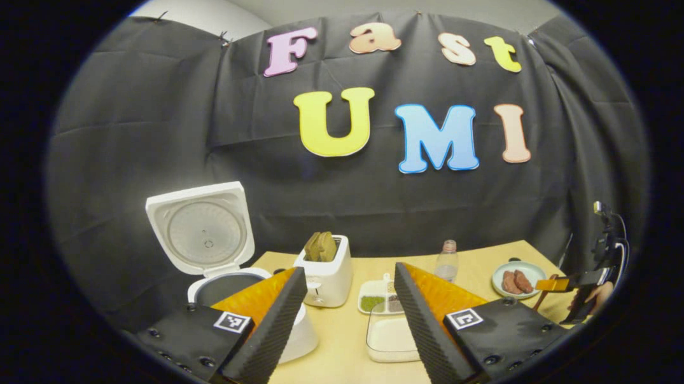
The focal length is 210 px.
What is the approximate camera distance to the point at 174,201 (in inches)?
12.93

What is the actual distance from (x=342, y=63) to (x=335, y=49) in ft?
0.373

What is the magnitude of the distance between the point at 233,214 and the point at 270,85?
0.798 metres

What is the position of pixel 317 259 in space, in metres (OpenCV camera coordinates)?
(-0.075, 0.233, 0.578)

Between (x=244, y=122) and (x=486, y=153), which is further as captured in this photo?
(x=244, y=122)

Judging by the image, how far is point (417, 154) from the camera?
2.663 feet

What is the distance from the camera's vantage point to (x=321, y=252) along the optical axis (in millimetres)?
567

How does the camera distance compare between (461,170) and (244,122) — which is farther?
(244,122)

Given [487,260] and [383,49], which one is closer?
[487,260]

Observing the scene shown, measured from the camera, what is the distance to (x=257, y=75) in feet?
2.819

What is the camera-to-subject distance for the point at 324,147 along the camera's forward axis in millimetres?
877

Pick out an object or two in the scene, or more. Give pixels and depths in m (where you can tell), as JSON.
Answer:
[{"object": "tabletop", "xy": [345, 374]}, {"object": "open-lidded rice cooker", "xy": [211, 247], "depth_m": 0.438}]

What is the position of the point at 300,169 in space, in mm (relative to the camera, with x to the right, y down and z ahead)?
(-194, -117, 916)

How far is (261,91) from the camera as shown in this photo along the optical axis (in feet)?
2.861

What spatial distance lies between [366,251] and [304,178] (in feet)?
1.623

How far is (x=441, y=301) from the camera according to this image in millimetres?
84

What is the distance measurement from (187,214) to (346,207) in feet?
2.194

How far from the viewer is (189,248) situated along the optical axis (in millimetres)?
392
